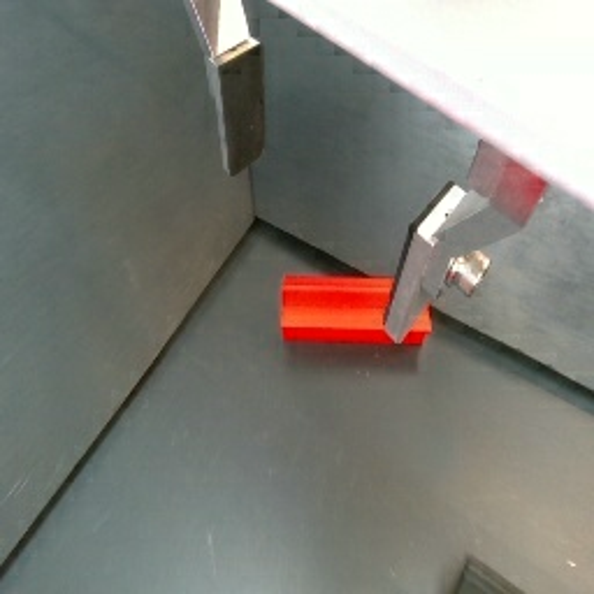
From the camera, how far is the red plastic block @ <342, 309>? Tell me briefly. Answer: Maybe 10.0 inches.
